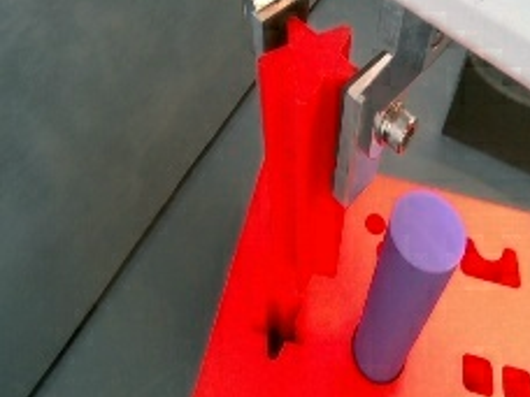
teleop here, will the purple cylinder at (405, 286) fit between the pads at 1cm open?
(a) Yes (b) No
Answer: b
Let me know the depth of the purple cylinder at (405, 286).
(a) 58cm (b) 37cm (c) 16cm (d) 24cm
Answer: c
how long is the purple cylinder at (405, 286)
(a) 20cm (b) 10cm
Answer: b
